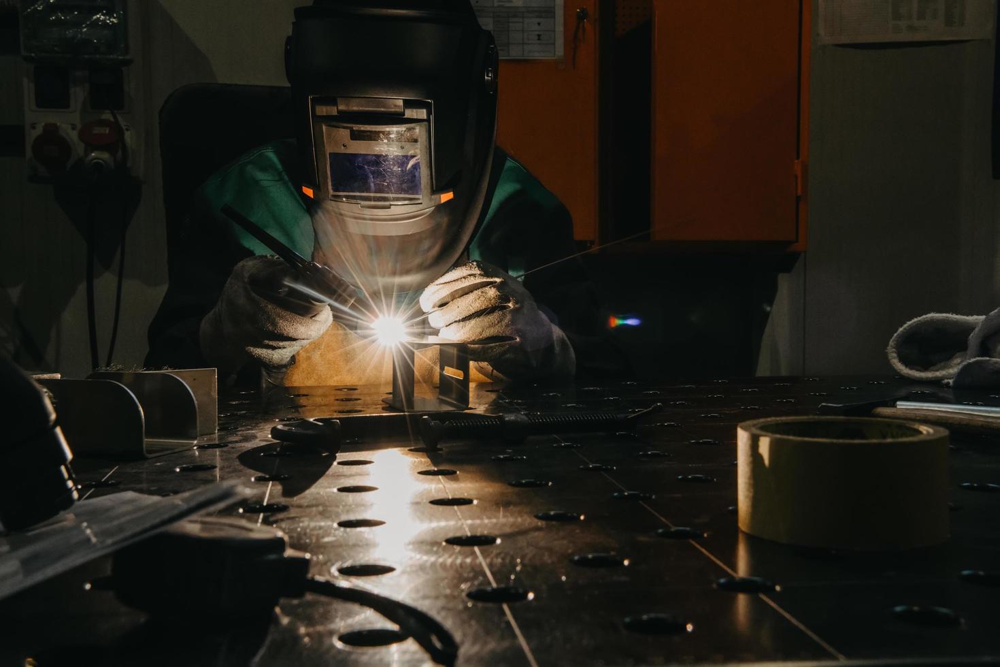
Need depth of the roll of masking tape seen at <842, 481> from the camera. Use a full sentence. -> The roll of masking tape seen at <842, 481> lies at roughly 67.2 cm from the camera.
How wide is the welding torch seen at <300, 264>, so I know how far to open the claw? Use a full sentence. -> From the image, the width of the welding torch seen at <300, 264> is estimated at 3.0 cm.
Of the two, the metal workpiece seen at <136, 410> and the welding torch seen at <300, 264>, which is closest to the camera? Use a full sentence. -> Between the metal workpiece seen at <136, 410> and the welding torch seen at <300, 264>, the one that comes first in depth is the metal workpiece.
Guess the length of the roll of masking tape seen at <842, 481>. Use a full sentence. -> The real-world length of the roll of masking tape seen at <842, 481> comes to approximately 12.2 cm.
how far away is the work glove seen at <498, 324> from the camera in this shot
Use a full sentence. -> The estimated depth of the work glove seen at <498, 324> from the camera is 135.8 cm.
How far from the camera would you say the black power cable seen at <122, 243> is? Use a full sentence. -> The camera is separated from the black power cable seen at <122, 243> by 188.6 cm.
